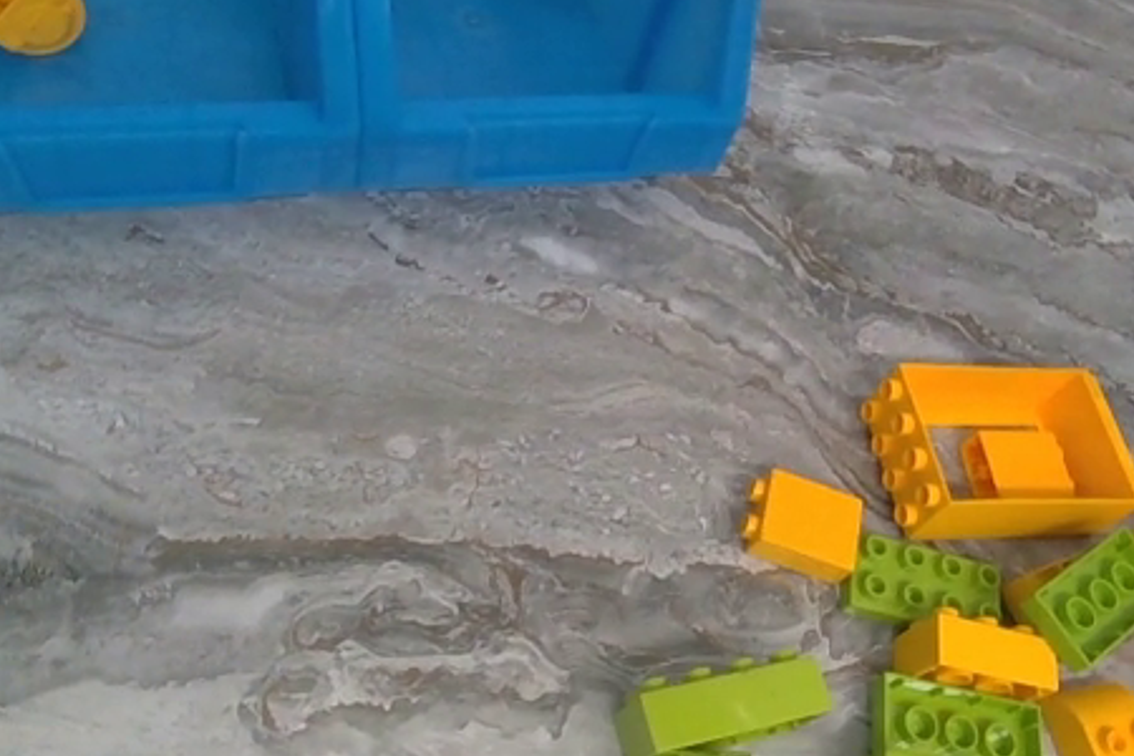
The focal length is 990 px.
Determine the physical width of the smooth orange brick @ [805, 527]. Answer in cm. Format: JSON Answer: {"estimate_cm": 4.3}
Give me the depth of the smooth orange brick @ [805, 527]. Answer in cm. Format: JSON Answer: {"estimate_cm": 36.8}
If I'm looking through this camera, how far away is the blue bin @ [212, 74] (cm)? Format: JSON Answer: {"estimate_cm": 40.0}
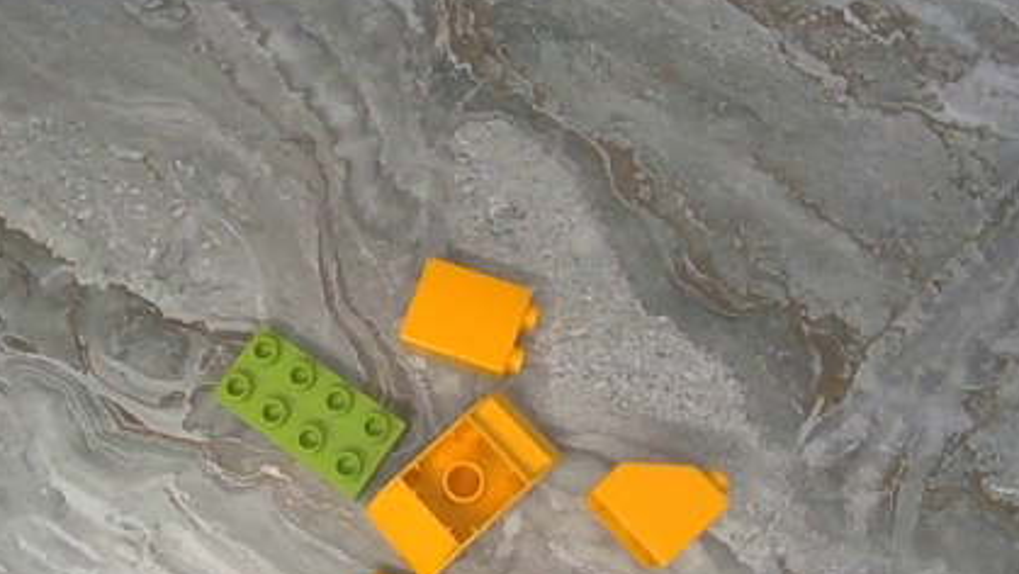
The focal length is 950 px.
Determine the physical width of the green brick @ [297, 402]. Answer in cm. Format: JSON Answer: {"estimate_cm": 3.2}
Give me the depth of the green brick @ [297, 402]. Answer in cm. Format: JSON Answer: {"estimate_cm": 33.1}
